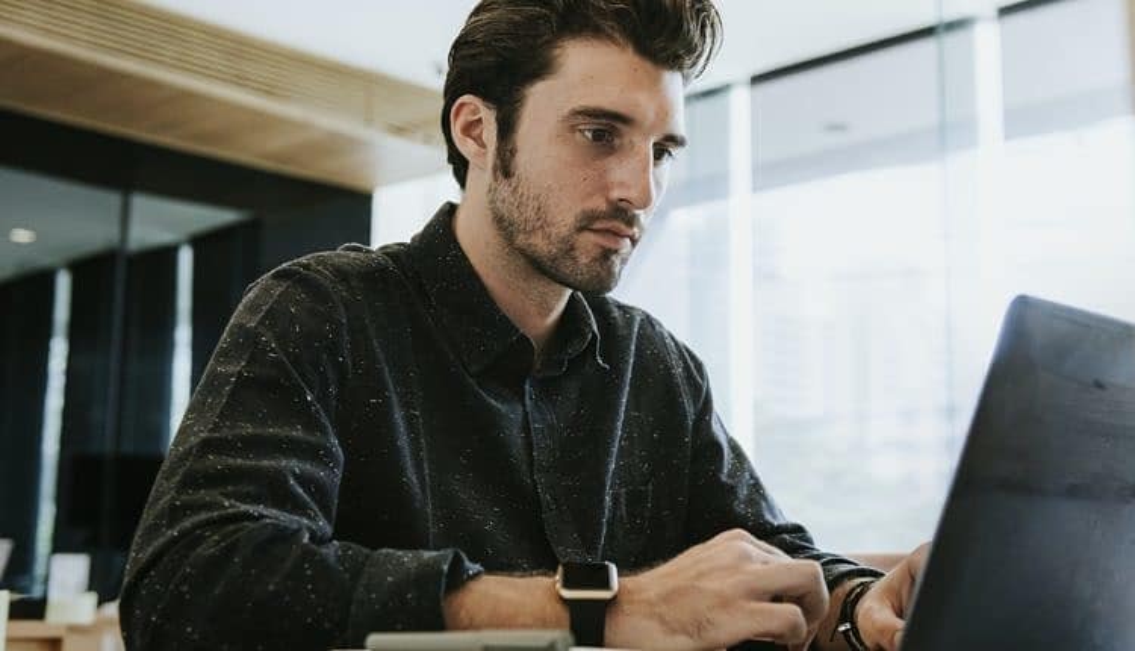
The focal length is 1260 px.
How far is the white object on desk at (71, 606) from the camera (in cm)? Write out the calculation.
Edges: (45, 607), (97, 607)
True size ≈ 15.3 cm
Size in pixels = 97 - 45 = 52 px
Distance from the camera = focal length * true size / size in pixels = 1260 * 15.3 / 52 = 370.7 cm
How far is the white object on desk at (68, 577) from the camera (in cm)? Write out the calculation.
Edges: (68, 552), (68, 598)
True size ≈ 13.8 cm
Size in pixels = 598 - 552 = 46 px
Distance from the camera = focal length * true size / size in pixels = 1260 * 13.8 / 46 = 378.0 cm
